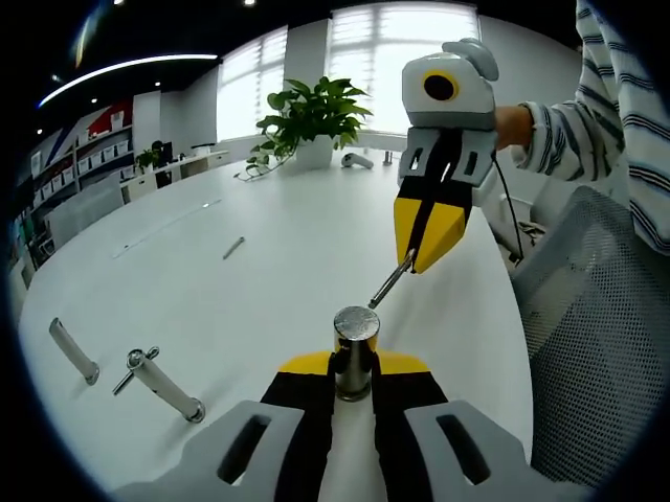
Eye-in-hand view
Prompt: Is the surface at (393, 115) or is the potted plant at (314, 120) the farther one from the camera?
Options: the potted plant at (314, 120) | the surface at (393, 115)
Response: the surface at (393, 115)

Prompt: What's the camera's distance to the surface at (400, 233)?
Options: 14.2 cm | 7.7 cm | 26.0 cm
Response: 14.2 cm

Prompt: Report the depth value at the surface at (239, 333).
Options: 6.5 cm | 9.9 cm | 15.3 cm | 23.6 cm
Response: 15.3 cm

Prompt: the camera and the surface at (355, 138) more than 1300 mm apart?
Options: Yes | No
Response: No

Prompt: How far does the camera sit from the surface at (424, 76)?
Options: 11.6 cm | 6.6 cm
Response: 11.6 cm

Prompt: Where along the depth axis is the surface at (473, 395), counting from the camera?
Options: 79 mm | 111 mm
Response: 111 mm

